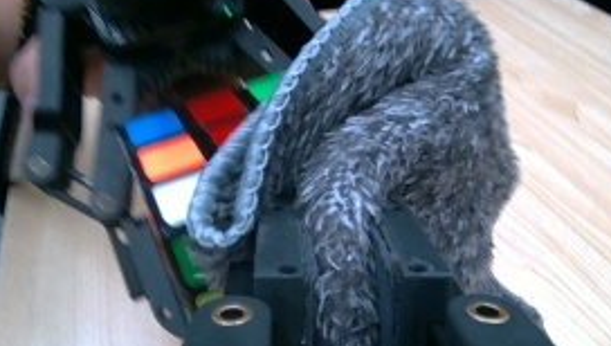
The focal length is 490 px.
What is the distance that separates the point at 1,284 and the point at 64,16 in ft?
0.550

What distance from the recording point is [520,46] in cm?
48.7

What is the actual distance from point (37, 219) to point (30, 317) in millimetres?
71

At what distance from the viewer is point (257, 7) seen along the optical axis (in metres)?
0.173

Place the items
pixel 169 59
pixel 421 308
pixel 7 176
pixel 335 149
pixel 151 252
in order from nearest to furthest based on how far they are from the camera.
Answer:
pixel 421 308 < pixel 335 149 < pixel 151 252 < pixel 169 59 < pixel 7 176

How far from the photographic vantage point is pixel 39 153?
0.139m

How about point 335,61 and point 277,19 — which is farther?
point 277,19

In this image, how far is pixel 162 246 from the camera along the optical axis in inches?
5.04

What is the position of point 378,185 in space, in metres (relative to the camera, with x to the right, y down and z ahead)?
(0.014, 0.002, 0.092)

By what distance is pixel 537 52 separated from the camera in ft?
1.565

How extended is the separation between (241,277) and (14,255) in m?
0.235

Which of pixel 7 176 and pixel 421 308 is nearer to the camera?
pixel 421 308

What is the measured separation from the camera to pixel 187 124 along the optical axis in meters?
0.139

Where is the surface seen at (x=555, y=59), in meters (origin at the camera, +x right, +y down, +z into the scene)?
(0.234, -0.105, 0.467)

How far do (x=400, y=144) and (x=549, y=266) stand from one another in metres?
0.221

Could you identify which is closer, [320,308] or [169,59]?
[320,308]

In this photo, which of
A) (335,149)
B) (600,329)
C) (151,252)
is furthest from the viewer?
(600,329)

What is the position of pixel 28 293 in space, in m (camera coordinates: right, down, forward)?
(-0.143, 0.062, 0.243)

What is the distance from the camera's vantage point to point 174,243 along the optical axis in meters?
0.122

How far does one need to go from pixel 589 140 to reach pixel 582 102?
0.186 ft

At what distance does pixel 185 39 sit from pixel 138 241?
66 millimetres

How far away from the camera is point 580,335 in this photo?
0.789 feet

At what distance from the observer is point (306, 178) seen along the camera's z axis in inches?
3.76
